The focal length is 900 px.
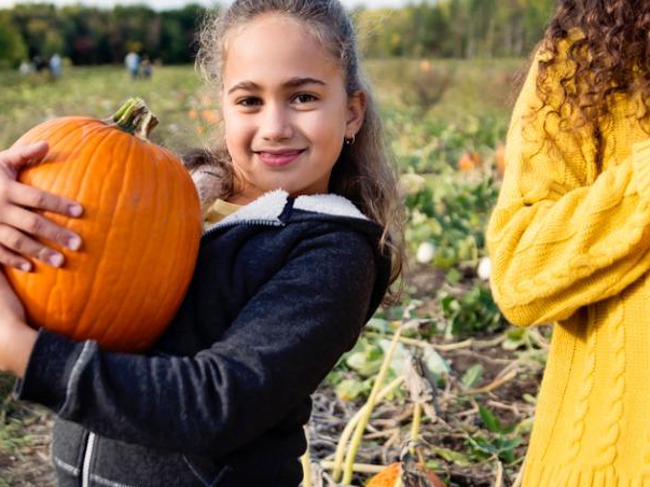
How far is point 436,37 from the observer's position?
53.8m

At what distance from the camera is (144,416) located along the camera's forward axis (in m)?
1.25

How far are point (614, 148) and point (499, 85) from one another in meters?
11.9

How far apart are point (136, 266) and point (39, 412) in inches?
99.4

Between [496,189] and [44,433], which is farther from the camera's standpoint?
[496,189]

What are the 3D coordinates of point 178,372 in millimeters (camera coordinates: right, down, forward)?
(-203, 179, 1274)

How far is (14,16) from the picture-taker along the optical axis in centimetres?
7330

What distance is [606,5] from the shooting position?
5.53ft

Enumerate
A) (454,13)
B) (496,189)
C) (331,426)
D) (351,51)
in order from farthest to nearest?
(454,13)
(496,189)
(331,426)
(351,51)

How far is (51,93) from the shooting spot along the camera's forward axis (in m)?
20.5

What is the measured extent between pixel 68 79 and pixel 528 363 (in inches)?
1345

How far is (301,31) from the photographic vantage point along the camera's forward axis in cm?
160

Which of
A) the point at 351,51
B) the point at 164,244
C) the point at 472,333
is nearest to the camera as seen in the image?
the point at 164,244

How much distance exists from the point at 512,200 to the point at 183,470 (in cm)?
72

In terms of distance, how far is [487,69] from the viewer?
20.2m

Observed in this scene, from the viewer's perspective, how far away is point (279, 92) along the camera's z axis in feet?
5.14

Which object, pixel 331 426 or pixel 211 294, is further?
pixel 331 426

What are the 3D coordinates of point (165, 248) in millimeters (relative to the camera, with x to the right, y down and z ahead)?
(-248, 7, 1433)

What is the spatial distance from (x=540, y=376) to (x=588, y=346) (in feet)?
6.91

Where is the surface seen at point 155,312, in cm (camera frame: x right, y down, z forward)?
(-26, 11, 144)

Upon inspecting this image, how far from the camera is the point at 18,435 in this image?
349 centimetres

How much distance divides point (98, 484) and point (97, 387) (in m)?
0.31

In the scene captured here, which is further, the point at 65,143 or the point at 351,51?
the point at 351,51
